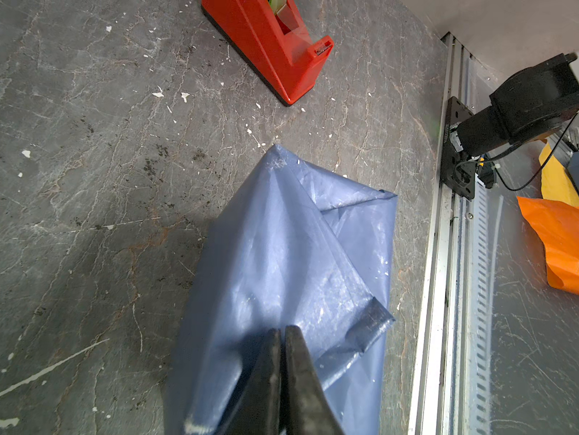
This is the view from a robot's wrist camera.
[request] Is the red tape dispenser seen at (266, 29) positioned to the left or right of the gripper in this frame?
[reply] Left
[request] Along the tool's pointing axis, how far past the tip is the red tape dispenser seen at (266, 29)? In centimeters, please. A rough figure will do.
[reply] About 25 cm
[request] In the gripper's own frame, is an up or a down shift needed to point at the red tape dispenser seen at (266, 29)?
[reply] Up
